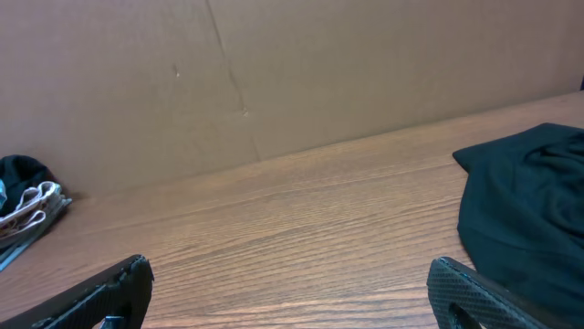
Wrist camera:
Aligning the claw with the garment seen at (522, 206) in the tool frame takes 0.25 m to the right and 0.10 m down.
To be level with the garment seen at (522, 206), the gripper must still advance 0.20 m.
